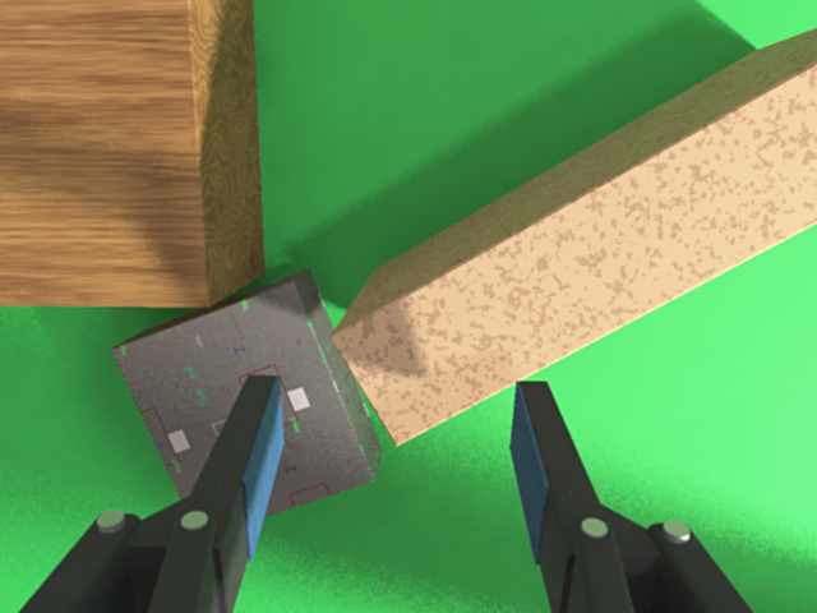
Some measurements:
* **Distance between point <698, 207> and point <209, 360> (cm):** 21.4 centimeters
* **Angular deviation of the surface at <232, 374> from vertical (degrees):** 90°
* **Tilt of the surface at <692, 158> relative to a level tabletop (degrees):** 0°
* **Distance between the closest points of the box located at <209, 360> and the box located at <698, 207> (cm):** 3.0 centimeters
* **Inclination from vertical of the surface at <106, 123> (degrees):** 90°
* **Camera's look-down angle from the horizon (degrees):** 78°
